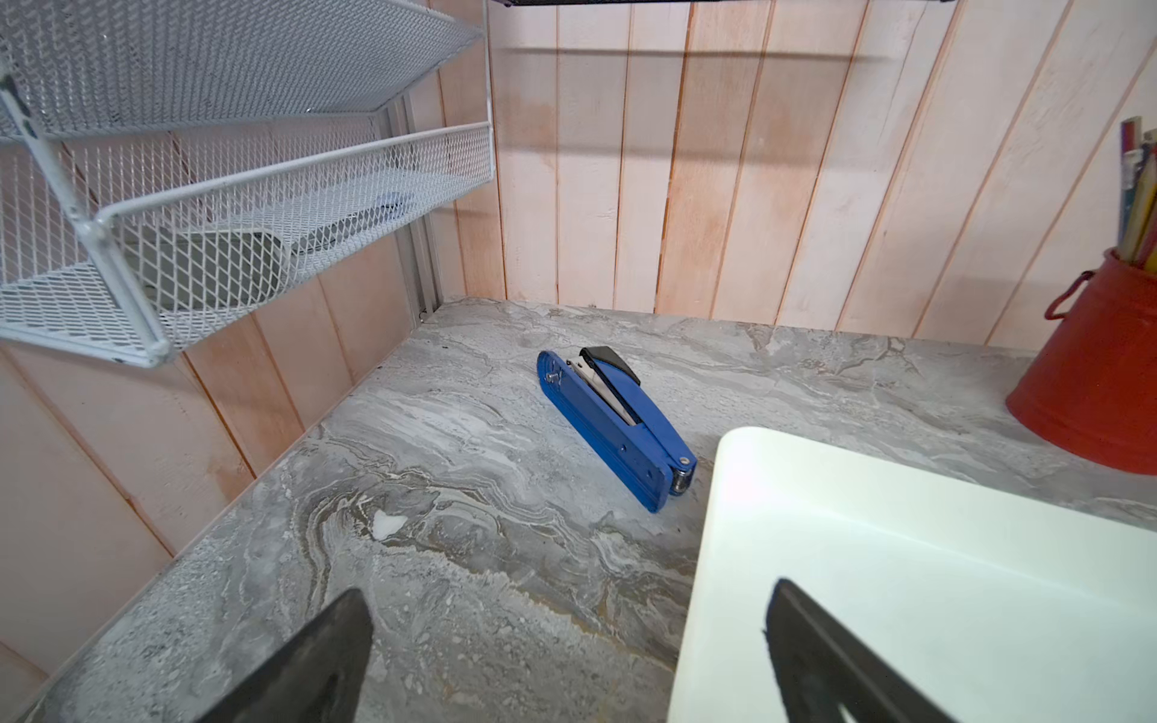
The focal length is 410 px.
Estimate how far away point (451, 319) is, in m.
0.451
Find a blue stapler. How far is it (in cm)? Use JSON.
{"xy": [592, 387], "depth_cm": 30.4}
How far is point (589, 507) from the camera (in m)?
0.248
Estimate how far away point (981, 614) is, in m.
0.192
